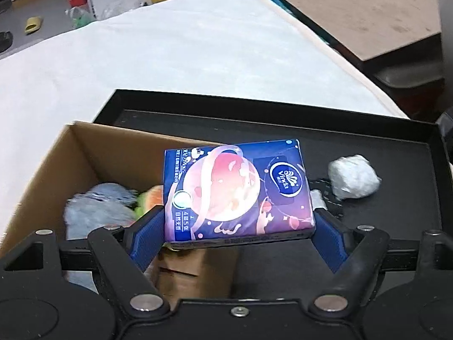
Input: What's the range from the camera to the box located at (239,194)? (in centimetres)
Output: 13.7 cm.
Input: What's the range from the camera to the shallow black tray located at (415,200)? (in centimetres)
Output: 28.1 cm.
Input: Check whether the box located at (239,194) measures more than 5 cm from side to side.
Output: Yes.
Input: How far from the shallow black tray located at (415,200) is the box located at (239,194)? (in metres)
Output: 0.235 m.
